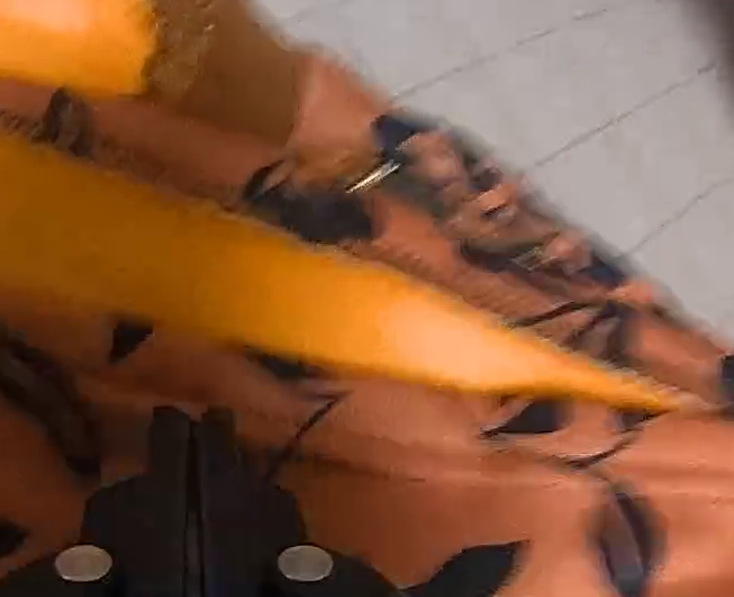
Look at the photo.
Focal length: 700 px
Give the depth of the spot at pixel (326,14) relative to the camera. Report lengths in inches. Approximately 7.9 in
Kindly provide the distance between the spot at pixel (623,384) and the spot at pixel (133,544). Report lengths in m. Approximately 0.126 m
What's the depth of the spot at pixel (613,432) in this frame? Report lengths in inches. Approximately 6.3 in
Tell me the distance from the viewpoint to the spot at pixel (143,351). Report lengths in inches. Approximately 5.3 in
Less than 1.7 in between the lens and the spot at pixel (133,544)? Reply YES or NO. NO
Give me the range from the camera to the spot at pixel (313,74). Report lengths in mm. Approximately 179 mm
